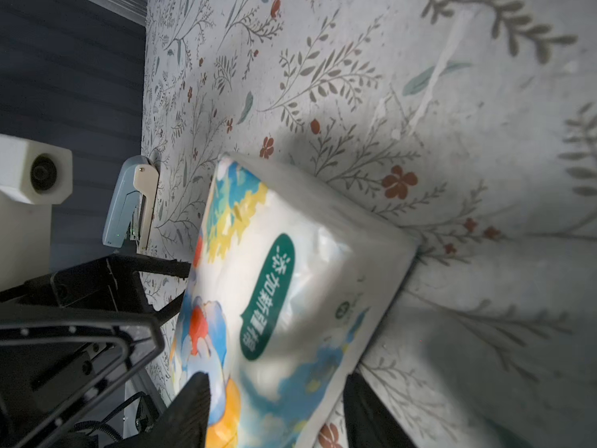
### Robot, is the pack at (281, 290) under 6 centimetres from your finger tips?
Yes

